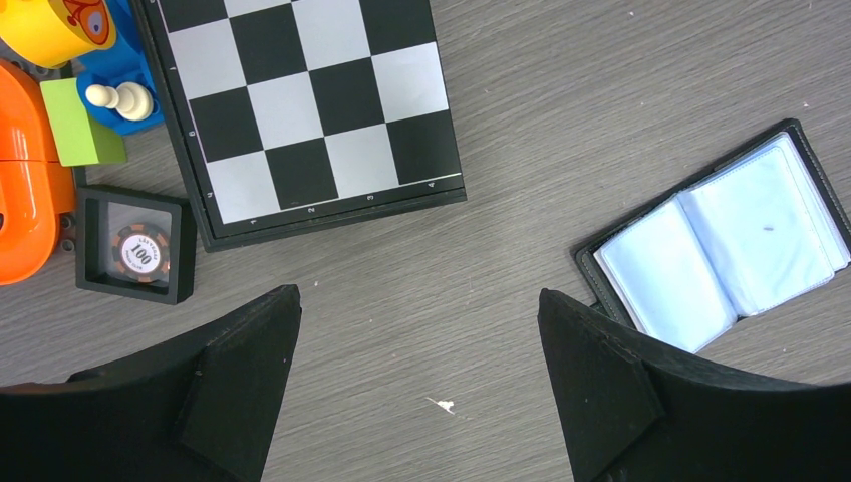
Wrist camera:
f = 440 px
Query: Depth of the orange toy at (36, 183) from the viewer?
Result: 266 millimeters
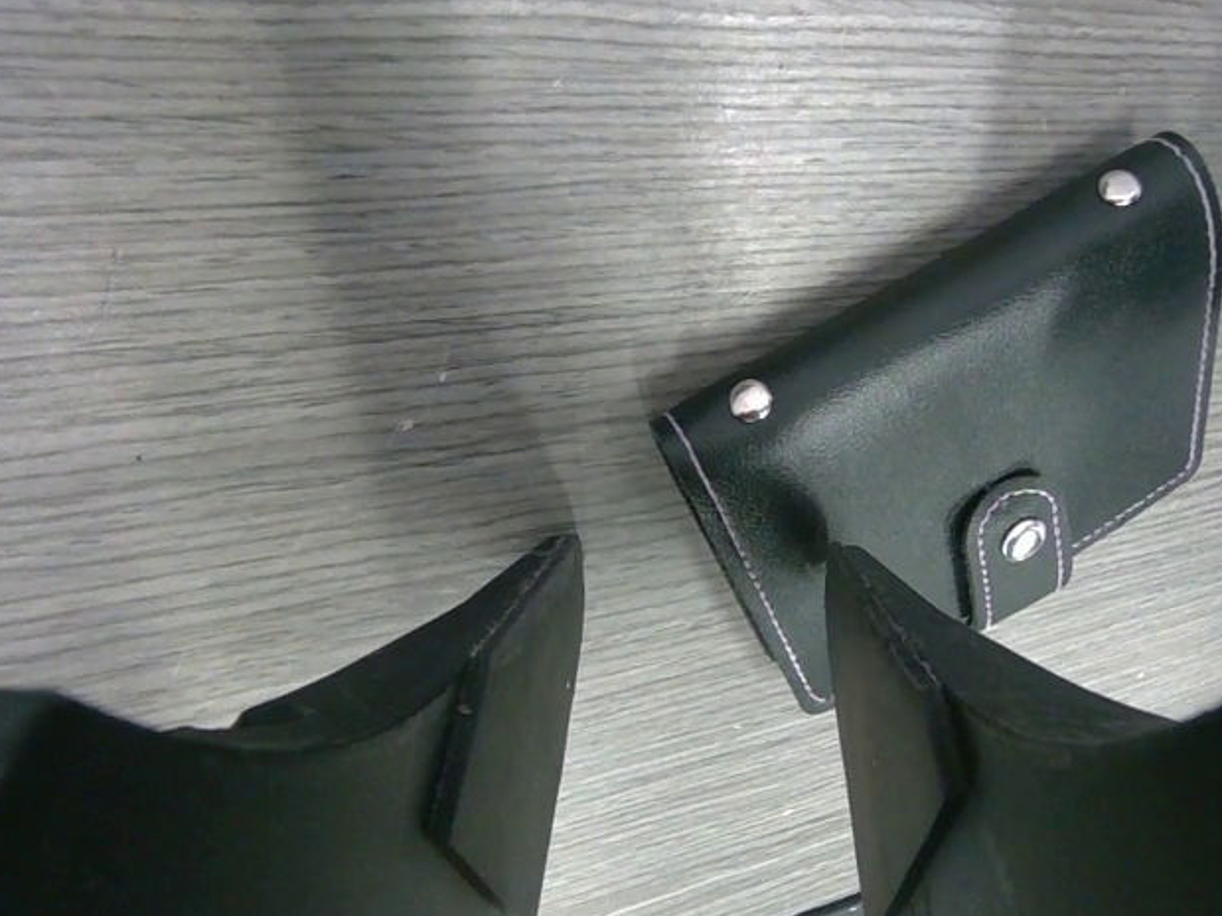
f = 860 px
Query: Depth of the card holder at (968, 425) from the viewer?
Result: 153 millimeters
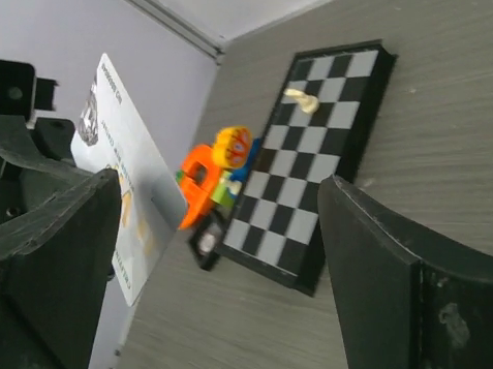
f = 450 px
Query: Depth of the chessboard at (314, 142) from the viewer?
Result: 560 millimeters
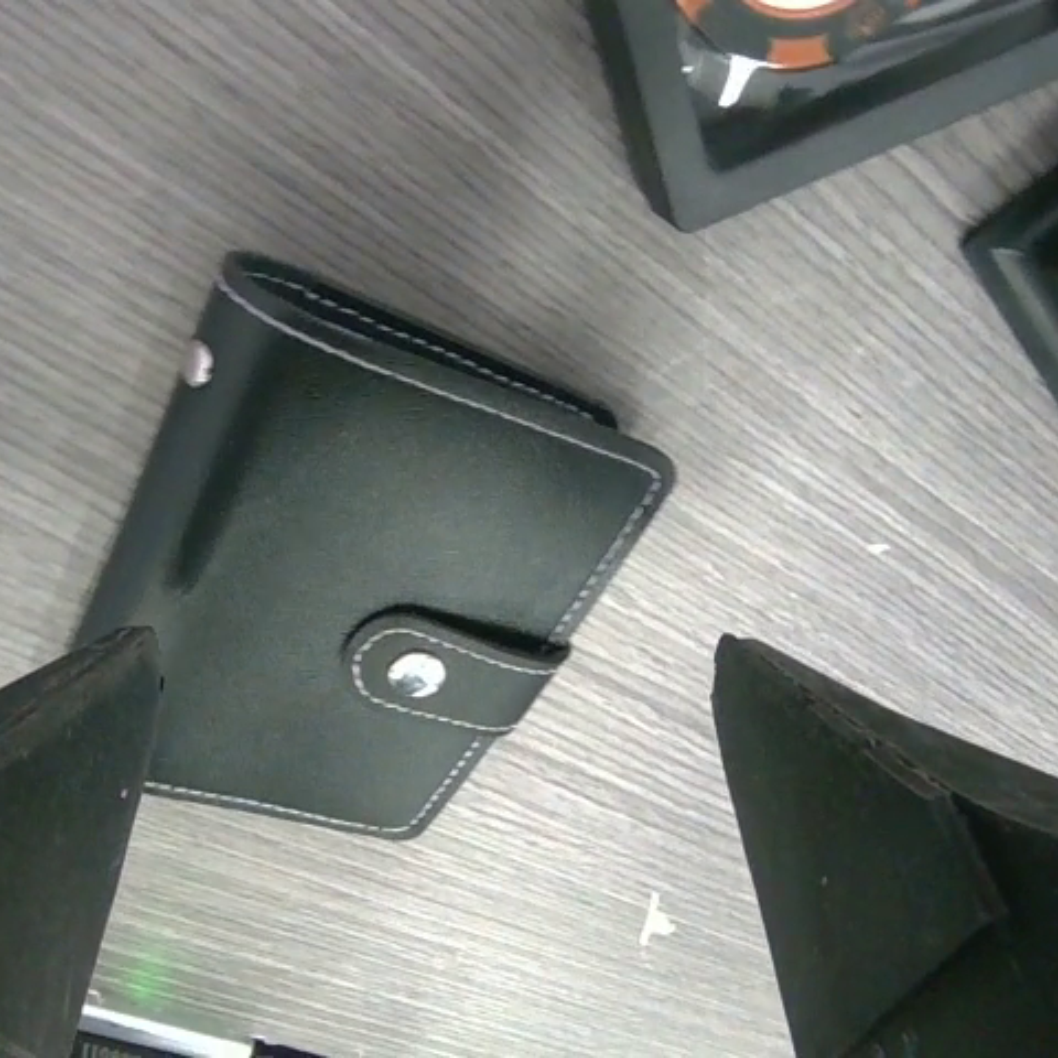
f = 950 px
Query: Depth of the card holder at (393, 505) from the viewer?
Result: 152 millimeters
